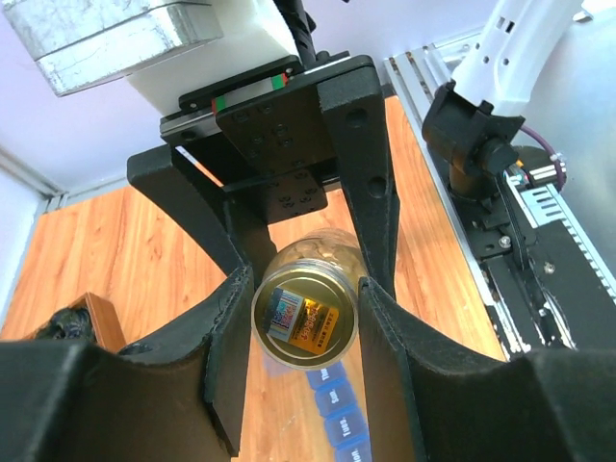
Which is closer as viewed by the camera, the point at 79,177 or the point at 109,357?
the point at 109,357

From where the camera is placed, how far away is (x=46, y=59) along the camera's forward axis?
0.092 m

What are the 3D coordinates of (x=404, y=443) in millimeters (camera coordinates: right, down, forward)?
(16, 38, 67)

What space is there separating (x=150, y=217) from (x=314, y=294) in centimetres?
56.8

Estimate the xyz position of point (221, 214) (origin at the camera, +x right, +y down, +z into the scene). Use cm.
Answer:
(-4.0, -0.9, 16.5)

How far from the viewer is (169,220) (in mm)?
611

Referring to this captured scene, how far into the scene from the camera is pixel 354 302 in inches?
5.36

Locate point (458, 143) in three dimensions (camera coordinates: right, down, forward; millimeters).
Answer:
(142, -89, 366)

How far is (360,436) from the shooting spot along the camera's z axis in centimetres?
35.5

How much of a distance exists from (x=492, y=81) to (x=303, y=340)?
0.307 meters

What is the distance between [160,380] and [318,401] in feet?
1.223

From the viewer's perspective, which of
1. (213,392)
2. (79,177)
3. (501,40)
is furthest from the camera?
(79,177)

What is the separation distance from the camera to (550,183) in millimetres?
455

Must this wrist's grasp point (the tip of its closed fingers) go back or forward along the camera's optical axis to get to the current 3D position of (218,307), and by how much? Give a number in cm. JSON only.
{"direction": "back", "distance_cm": 4.8}

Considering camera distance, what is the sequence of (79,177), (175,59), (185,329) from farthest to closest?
(79,177)
(175,59)
(185,329)

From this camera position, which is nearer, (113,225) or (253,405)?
(253,405)

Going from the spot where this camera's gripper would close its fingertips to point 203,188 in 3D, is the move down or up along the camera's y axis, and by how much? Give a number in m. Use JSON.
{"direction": "up", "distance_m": 0.038}

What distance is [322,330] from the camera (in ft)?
0.445

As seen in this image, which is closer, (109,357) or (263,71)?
(109,357)

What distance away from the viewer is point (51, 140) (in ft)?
2.282

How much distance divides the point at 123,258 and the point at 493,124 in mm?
552

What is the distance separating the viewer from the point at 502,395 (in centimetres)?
3.6

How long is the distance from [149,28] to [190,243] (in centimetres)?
51.2

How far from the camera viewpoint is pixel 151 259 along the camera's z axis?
0.579 metres

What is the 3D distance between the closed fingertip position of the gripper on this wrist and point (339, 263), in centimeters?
1.3

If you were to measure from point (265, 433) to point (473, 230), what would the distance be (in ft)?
1.080

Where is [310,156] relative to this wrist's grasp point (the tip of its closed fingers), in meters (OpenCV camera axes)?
(-0.001, -0.053, 0.020)
